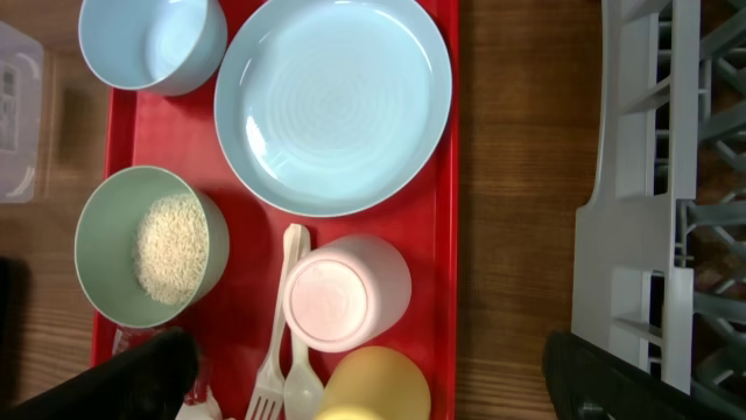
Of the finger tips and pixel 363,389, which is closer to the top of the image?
the finger tips

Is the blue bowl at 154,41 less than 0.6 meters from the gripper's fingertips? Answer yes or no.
yes

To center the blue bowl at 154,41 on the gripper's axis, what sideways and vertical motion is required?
left by 0.198 meters and up by 0.068 meters

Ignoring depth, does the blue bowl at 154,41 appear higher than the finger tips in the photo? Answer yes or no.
yes

